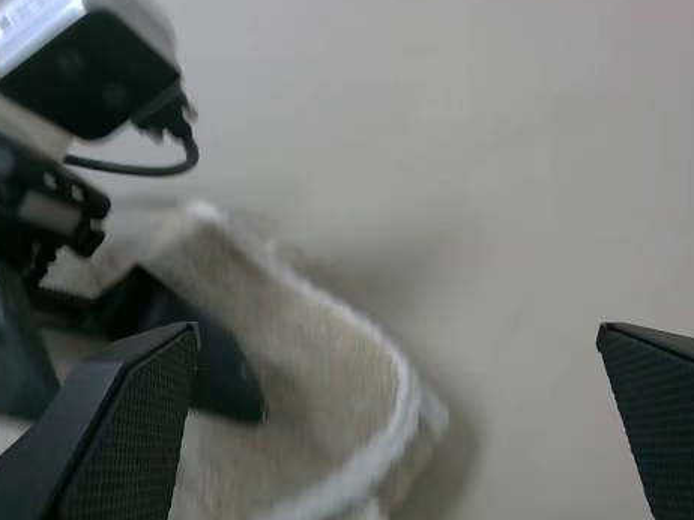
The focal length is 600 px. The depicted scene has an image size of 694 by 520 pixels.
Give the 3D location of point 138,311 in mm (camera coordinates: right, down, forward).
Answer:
(-70, 18, 198)

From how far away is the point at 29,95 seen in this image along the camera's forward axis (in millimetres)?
170

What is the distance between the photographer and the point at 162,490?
0.274ft

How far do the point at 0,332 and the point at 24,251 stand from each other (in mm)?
49

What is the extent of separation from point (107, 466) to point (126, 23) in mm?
142

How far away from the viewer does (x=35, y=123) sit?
0.18 metres

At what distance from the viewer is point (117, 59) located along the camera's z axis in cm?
17.5

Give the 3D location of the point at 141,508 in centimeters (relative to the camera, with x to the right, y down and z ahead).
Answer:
(-2.7, 3.2, 7.5)

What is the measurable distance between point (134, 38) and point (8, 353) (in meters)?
0.10

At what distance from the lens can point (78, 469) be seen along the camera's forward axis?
6.0 cm

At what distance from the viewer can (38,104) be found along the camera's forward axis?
6.80 inches

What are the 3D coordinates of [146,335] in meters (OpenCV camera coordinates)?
(-0.032, 0.012, 0.095)

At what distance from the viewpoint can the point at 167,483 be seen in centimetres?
8.5

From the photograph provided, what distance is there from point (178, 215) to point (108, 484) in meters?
0.20

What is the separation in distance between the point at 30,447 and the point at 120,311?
14.0cm

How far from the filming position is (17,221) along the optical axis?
16.1cm

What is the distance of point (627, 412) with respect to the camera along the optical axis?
0.10 m
